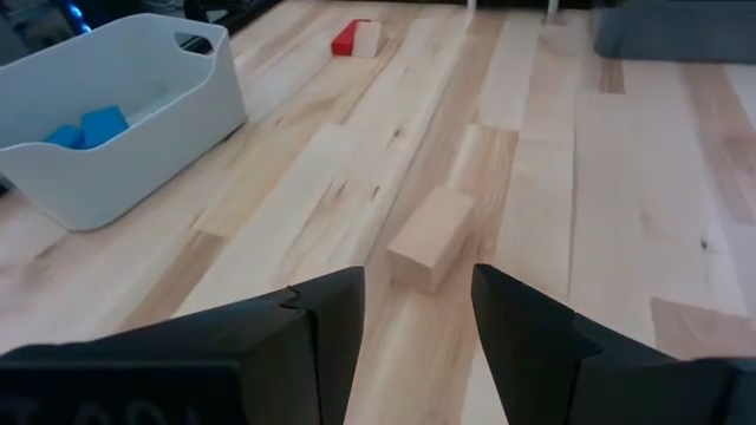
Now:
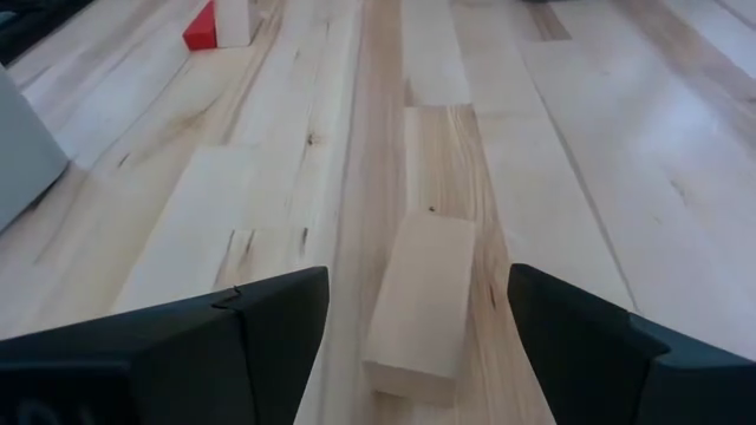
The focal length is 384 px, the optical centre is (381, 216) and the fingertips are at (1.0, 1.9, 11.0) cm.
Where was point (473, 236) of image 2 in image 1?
[471, 206]
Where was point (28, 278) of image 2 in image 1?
[219, 178]
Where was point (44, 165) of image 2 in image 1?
[236, 116]
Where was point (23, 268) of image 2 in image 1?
[216, 173]
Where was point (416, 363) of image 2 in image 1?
[414, 254]
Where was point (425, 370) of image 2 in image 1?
[418, 260]
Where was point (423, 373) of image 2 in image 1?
[416, 262]
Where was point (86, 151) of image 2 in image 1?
[257, 112]
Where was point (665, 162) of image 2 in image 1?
[646, 200]
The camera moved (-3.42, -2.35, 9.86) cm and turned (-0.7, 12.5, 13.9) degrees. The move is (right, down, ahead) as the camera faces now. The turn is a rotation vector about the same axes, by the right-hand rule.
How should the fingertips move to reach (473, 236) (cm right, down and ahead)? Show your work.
Match in image 1: (471, 206)
Lens distortion: small
With the camera's turn undone = (471, 206) rotated by (0.7, -12.5, -13.9) degrees = (381, 191)
Disparity in x = 381 - 473 = -92 px
Pixels from centre = 381 - 381 = 0 px
Depth = (focal length * move right - pixels from centre * move ahead) / disparity = (384 * (-3.42) - 0 * 9.86) / (-92) = (-1313.28 - 0) / (-92) = -1313.28 / (-92) = 14.3 cm
Right of the camera = (x - centre x) * depth / focal length = (473 - 381) * 14.3 / 384 = 3.4 cm
Down from the camera = (y - centre y) * depth / focal length = (236 - 216) * 14.3 / 384 = 0.7 cm
Offset = (right, down, depth) - fingertips = (3.4, 0.7, 14.3) - (1.0, 1.9, 11.0) = (2.4, -1.2, 3.3) cm
Between the fingers? no
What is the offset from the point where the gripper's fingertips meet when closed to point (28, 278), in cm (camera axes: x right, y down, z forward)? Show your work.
Match in image 1: (219, 178)
Lens distortion: small
With the camera's turn undone = (219, 178) rotated by (0.7, -12.5, -13.9) degrees = (103, 224)
Disparity in x = 103 - 28 = 75 px
Pixels from centre = 103 - 381 = -278 px
Depth = (focal length * move right - pixels from centre * move ahead) / disparity = (384 * (-3.42) - (-278) * 9.86) / 75 = (-1313.28 - (-2741.08)) / 75 = 1427.8 / 75 = 19.0 cm
Right of the camera ≈ -17.7 cm
Down from the camera ≈ 3.1 cm
Offset = (right, down, depth) - fingertips = (-17.7, 3.1, 19.0) - (1.0, 1.9, 11.0) = (-18.7, 1.2, 8.0) cm
Between the fingers? no
